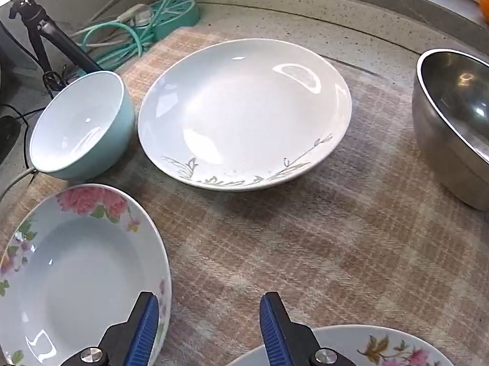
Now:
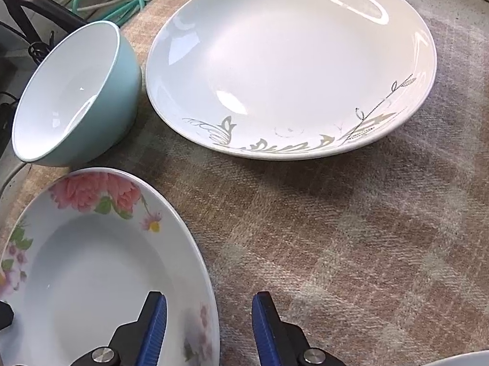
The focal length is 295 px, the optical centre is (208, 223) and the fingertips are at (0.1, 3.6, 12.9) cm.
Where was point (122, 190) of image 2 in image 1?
[114, 201]
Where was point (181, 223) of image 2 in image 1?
[155, 229]
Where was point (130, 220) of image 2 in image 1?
[117, 224]
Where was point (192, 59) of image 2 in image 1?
[173, 113]
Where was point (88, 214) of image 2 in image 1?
[85, 217]
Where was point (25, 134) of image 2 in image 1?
[40, 150]
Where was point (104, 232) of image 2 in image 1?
[96, 230]
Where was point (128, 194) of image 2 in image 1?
[118, 205]
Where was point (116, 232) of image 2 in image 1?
[105, 231]
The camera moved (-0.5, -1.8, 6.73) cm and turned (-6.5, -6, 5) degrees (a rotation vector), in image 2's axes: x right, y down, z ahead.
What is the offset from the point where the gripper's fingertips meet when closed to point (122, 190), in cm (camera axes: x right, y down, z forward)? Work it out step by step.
In image 1: (114, 201)
Lens distortion: too large to triangulate
Estimated depth ≈ 15.0 cm
Right of the camera ≈ -4.5 cm
Down from the camera ≈ -1.8 cm
Offset = (right, down, depth) − fingertips = (-4.5, -1.8, 15.0) − (0.1, 3.6, 12.9) = (-4.6, -5.4, 2.1) cm
Between the fingers? no
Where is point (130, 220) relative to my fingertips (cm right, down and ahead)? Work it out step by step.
In image 1: (117, 224)
Lens distortion: small
Without the rotation = (117, 224) rotated by (6.5, 6, -5) degrees = (149, 197)
Parallax in y = 197 − 220 = -23 px
Pixels from centre = 197 − 223 = -26 px
Depth = (focal length × move down − pixels from centre × move ahead) ÷ parallax = (295 × (-1.8) − (-26) × 6.73) ÷ (-23) = (-531 − (-174.98)) ÷ (-23) = -356.02 ÷ (-23) = 15.5 cm
Right of the camera = (x − centre x) × depth ÷ focal length = (130 − 208) × 15.5 ÷ 295 = -4.1 cm
Down from the camera = (y − centre y) × depth ÷ focal length = (220 − 223) × 15.5 ÷ 295 = -0.2 cm
Offset = (right, down, depth) − fingertips = (-4.1, -0.2, 15.5) − (0.1, 3.6, 12.9) = (-4.2, -3.8, 2.6) cm
Between the fingers? no
